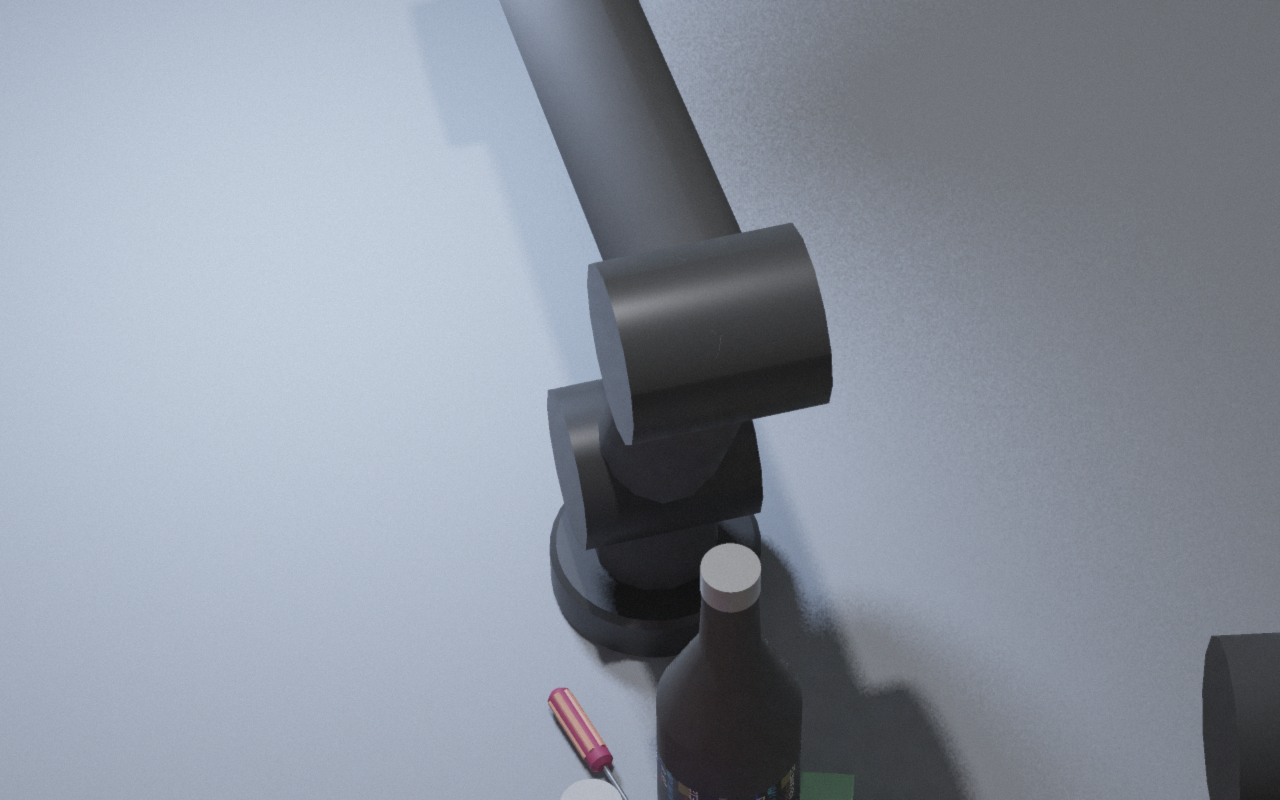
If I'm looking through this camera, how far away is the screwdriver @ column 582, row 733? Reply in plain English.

2.23 m from the camera.

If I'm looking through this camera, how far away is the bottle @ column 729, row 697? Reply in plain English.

2.00 m from the camera.

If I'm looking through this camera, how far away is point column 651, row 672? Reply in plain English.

2.27 m from the camera.

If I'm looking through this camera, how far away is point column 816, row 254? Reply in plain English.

2.47 m from the camera.

